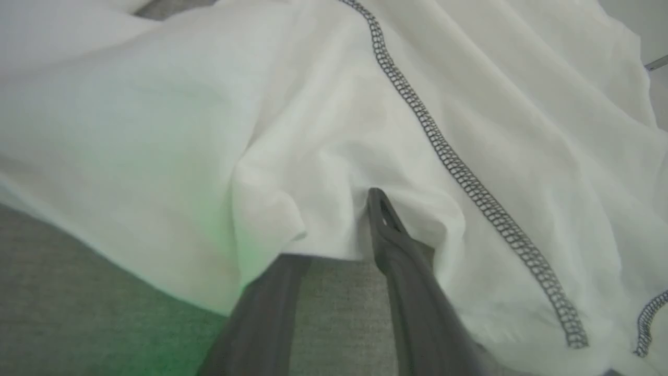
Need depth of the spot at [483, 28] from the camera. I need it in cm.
About 18.3 cm.
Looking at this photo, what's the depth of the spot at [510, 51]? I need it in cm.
Close to 18.4 cm.
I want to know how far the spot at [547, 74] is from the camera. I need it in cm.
Close to 18.0 cm.
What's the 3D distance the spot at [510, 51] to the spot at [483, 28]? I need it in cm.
It comes to 2.6 cm.
